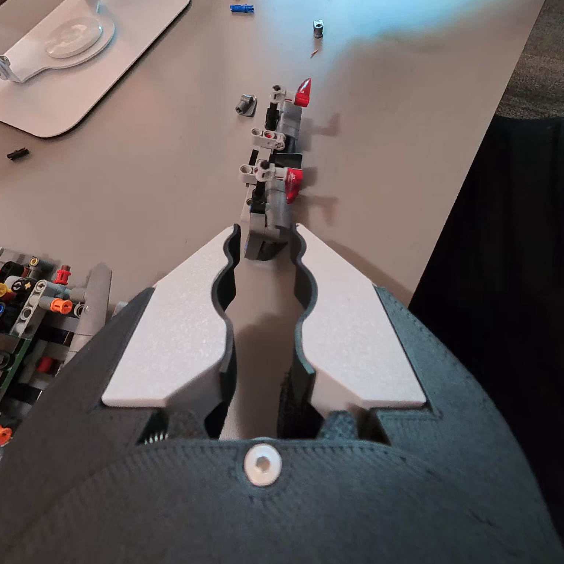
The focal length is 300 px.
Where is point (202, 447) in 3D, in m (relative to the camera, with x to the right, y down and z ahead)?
(-0.014, 0.028, 0.053)

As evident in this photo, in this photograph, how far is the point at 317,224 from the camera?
0.187 m

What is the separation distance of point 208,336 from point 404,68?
0.256 m

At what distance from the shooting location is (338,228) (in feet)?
0.604

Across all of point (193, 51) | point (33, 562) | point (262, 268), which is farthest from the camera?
point (193, 51)

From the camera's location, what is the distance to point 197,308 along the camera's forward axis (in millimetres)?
85

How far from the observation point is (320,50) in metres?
0.239

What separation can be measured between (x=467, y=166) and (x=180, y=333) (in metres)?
0.200

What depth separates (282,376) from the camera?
161 millimetres

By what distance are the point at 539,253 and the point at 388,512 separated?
272 millimetres

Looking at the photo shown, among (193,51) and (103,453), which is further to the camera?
(193,51)

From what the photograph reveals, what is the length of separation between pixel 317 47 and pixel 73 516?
312 millimetres

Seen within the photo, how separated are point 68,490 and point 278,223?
12.8 cm

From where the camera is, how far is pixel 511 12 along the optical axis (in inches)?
8.94

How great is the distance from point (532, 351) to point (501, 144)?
202mm

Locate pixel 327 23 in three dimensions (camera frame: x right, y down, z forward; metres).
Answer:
(0.039, -0.231, 0.249)

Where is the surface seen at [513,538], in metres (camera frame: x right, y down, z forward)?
(0.034, 0.038, 0.050)

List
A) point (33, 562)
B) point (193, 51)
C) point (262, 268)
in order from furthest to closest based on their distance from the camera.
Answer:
1. point (193, 51)
2. point (262, 268)
3. point (33, 562)

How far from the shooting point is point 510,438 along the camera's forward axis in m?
0.062

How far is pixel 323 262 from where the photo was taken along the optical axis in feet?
0.349

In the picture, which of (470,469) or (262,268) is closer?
(470,469)

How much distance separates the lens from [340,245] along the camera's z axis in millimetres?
181
